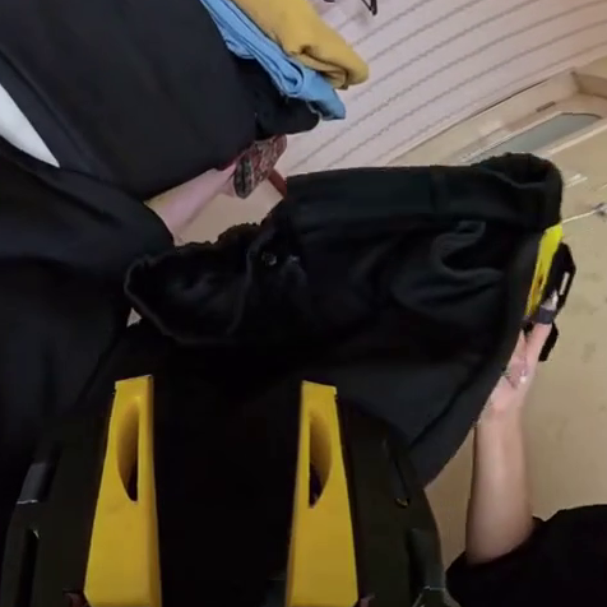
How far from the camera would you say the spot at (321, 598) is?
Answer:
about 5.3 cm
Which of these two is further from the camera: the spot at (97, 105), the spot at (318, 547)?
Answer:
the spot at (97, 105)
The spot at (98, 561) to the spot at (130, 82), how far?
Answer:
about 30.6 cm
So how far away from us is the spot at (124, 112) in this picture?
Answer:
about 23.5 cm
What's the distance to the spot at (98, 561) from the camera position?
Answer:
about 5.0 cm
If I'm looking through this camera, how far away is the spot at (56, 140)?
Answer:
about 19.5 cm
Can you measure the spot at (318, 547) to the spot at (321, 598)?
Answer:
about 1.1 cm
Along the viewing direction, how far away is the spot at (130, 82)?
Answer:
about 23.7 cm
